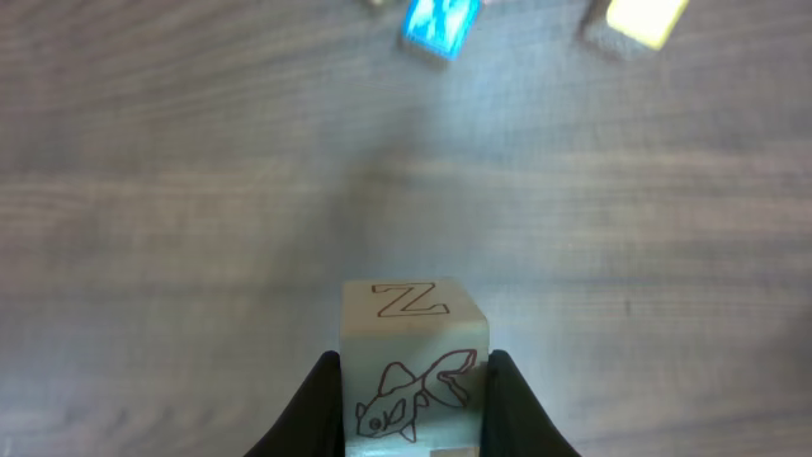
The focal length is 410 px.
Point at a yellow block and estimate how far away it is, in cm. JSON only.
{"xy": [643, 19], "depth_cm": 19.3}
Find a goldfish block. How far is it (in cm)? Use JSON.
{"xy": [415, 337], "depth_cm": 8.0}
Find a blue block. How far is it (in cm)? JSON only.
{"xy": [438, 23], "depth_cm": 19.5}
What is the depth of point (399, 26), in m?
0.224
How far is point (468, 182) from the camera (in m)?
0.243
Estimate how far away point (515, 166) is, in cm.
24.0
